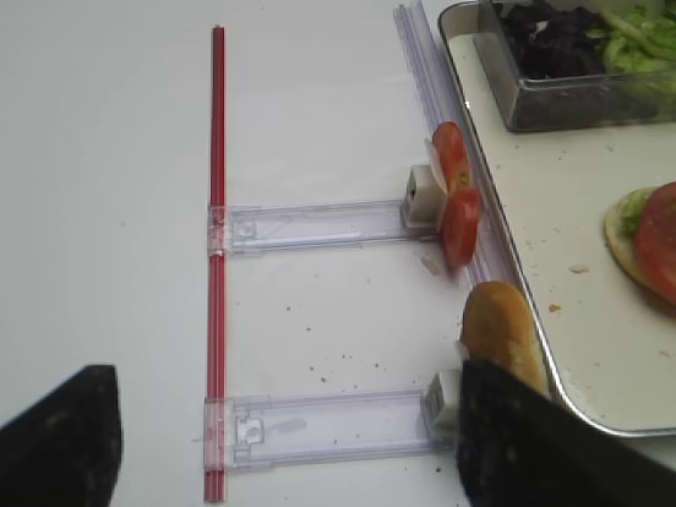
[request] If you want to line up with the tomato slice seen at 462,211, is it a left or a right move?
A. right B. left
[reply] A.
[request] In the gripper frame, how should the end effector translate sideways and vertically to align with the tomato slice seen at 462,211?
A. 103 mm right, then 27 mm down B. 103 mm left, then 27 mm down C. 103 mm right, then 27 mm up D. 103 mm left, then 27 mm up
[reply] A.
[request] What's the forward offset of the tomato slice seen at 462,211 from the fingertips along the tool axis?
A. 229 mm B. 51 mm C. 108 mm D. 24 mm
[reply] A.
